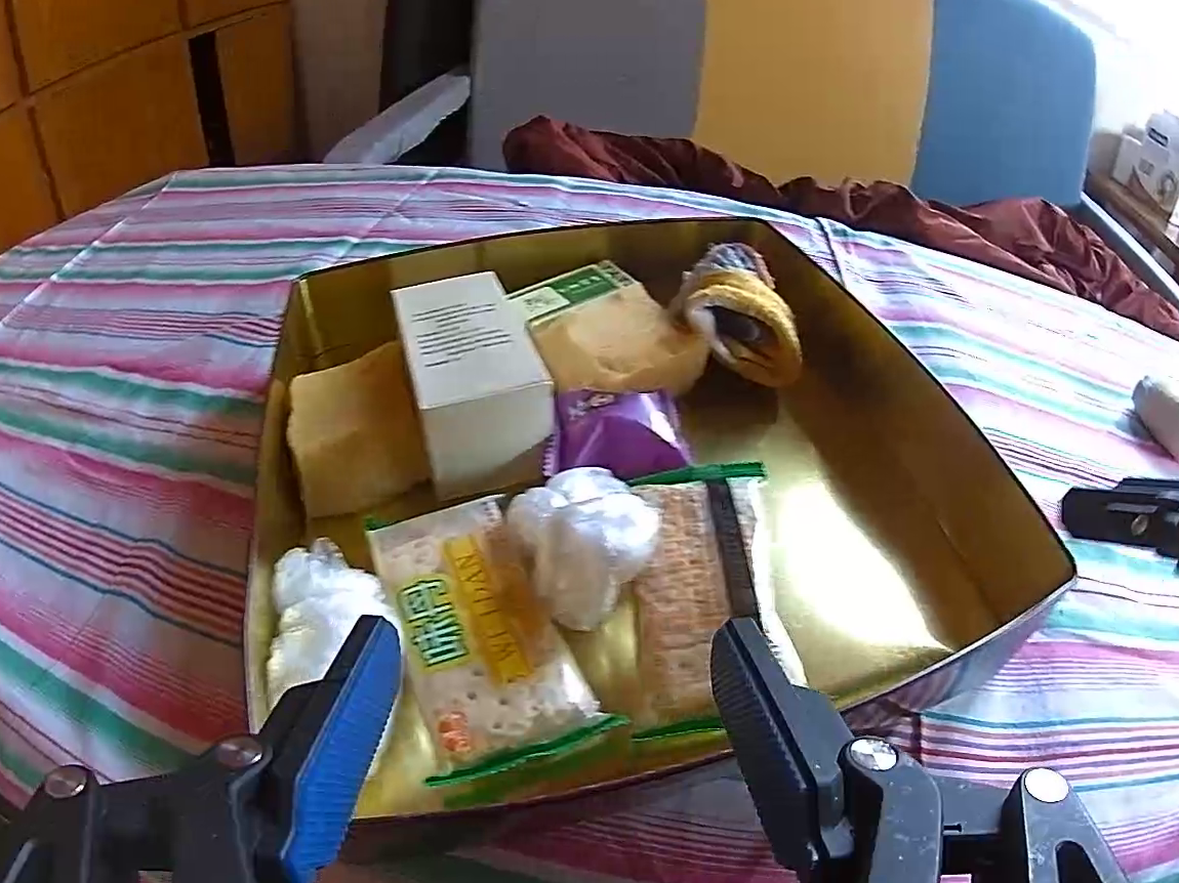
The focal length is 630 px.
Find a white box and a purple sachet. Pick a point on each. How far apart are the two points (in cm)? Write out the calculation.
White box: pixel (480, 379), depth ≈ 23.6 cm
Purple sachet: pixel (627, 434), depth ≈ 24.9 cm
Gap in the image plane ≈ 6.1 cm
Depth gap = 24.9 - 23.6 = 1.3 cm
Total distance = √(gap in the image plane² + depth gap²) = √(6.1² + 1.3²) = 6.2 cm
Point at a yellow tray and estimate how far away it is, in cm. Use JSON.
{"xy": [918, 564], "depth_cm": 23.7}
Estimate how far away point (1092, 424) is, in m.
0.314
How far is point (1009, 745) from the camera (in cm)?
17.6
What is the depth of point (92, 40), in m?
0.585
